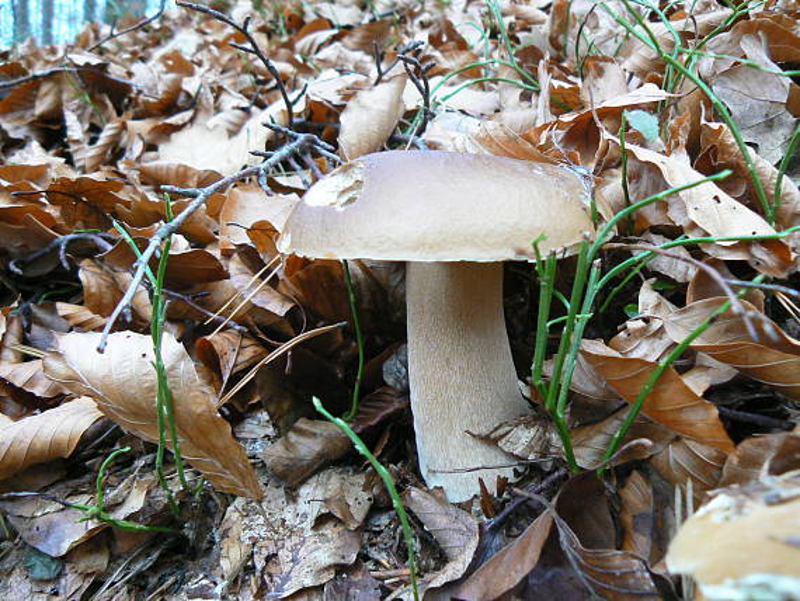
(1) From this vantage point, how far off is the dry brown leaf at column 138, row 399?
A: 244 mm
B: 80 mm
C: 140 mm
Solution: A
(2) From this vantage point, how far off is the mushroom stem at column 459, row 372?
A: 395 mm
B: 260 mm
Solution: B
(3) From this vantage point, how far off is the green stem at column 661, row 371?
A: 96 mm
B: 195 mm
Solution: B
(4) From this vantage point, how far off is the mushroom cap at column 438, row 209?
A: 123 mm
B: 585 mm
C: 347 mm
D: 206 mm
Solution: D
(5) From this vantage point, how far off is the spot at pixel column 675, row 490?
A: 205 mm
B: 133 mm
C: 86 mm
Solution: A
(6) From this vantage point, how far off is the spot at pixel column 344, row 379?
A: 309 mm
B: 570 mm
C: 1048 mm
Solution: A
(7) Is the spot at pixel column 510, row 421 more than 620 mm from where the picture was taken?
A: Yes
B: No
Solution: B
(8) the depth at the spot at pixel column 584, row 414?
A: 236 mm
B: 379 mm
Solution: A
